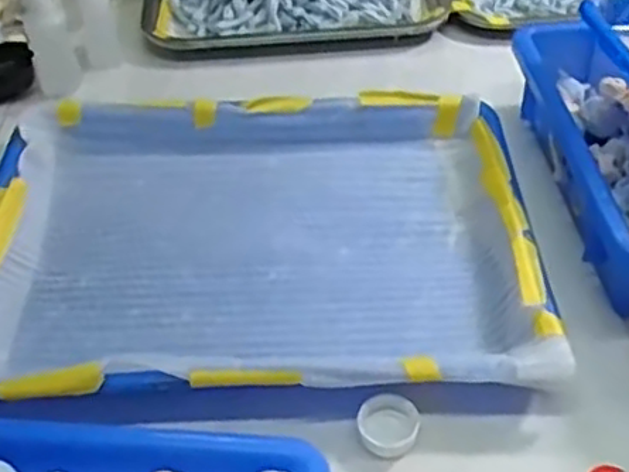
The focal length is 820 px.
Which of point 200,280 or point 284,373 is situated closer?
point 284,373

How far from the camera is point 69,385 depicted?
40.9 centimetres

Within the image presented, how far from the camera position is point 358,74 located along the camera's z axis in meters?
0.67

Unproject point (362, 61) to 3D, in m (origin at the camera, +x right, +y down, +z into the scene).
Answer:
(0.040, -0.145, 0.678)

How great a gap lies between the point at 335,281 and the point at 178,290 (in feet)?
0.31

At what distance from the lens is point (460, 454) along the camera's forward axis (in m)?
0.41

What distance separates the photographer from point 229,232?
1.724 ft

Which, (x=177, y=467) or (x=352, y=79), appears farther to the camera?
(x=352, y=79)

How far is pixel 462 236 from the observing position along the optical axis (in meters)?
0.51

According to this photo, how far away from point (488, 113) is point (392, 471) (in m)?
0.28

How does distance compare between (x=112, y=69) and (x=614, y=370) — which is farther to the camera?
(x=112, y=69)

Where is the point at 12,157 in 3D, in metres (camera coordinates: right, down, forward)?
(-0.201, -0.052, 0.554)

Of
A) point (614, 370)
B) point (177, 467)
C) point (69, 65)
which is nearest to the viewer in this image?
point (177, 467)

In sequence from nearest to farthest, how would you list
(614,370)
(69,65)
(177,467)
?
(177,467)
(614,370)
(69,65)

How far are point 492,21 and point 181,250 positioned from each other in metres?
0.35

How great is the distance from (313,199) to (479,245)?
115 mm

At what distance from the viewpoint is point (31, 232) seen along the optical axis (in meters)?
0.52

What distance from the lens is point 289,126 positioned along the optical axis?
580 mm

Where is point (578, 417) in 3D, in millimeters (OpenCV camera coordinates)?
(136, 94, 418)

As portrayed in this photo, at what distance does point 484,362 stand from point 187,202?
23.2 cm

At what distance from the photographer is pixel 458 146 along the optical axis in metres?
0.57

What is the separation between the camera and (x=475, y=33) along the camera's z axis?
709 mm

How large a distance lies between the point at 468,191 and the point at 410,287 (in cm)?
9.3
